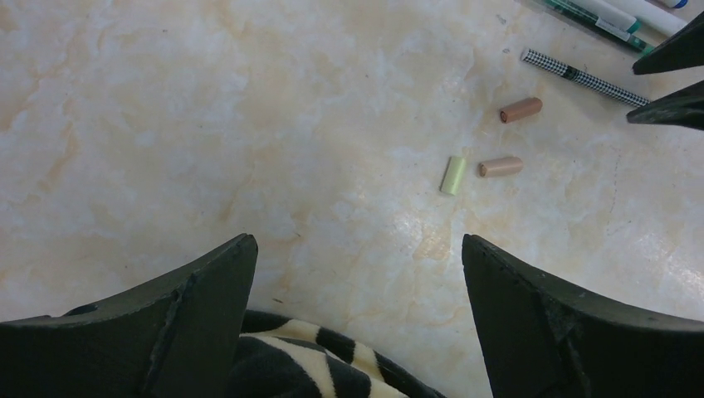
In this picture, how far from the camera is the black-and-cream blanket at (315,365)? Tell me briefly. Answer: 232 mm.
In this picture, how far from the camera is point (150,189)? Tell me briefly. Answer: 280 mm.
In this picture, how far from the camera is point (452,234)? Tell me briefly. Answer: 293 mm.
In this picture, how far from the camera is point (202,182)? Tell me briefly. Answer: 281 mm.
In this picture, how far from the camera is point (397,365)? Tell me briefly. Answer: 292 mm.
